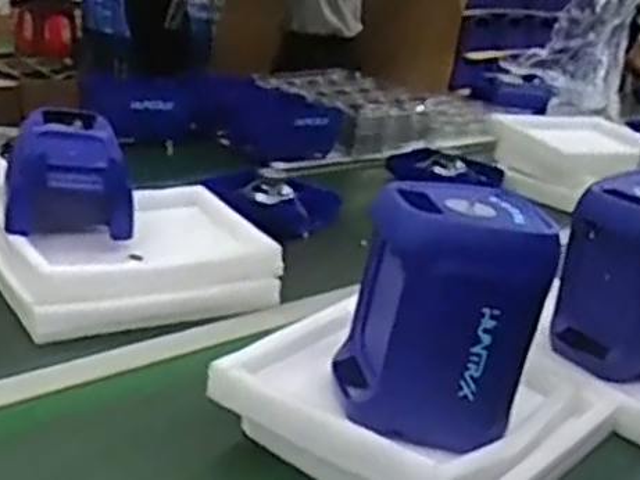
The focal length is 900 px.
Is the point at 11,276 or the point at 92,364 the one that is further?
the point at 11,276

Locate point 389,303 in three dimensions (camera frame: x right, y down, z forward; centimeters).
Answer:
(7.2, 6.6, 93.6)

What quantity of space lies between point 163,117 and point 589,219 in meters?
1.247

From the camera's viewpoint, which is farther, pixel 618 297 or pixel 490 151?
pixel 490 151

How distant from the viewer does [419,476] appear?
82.3 cm

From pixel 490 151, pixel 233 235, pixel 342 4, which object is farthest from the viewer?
pixel 342 4

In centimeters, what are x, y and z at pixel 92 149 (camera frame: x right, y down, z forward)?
(-33.7, -13.5, 133.0)

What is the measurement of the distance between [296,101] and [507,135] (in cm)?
54.1

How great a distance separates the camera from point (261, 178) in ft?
5.742

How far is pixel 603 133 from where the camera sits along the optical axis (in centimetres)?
239.7

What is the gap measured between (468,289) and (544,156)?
1336 millimetres

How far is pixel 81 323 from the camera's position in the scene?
1.158 m

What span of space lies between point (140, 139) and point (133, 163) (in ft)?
0.213

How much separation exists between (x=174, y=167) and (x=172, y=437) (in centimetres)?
137.4

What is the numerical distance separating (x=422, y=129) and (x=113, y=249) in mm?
1127

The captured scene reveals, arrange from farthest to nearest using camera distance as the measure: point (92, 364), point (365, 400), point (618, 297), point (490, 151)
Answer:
point (490, 151) → point (618, 297) → point (92, 364) → point (365, 400)

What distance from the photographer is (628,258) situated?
1.179 m

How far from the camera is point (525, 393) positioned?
3.613 ft

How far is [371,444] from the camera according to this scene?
2.751 ft

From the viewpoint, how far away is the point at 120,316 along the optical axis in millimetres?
1166

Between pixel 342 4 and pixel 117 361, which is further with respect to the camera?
pixel 342 4

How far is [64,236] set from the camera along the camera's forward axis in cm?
131.6

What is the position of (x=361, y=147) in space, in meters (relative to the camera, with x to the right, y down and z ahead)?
(0.107, -0.238, 2.322)
